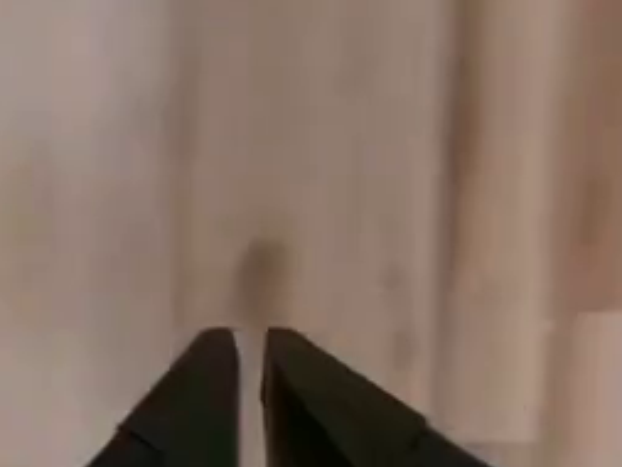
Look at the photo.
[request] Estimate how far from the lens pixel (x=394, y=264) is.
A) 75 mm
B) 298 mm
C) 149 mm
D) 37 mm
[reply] B
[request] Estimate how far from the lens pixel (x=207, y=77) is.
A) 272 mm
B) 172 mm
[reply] A
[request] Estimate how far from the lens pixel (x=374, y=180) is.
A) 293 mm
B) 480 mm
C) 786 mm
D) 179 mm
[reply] A
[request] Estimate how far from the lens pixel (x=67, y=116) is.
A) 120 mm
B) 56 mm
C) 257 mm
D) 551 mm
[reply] C
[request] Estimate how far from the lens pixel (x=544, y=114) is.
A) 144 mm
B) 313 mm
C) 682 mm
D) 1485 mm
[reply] B
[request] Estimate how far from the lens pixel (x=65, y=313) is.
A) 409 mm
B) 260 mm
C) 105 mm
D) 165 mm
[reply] B
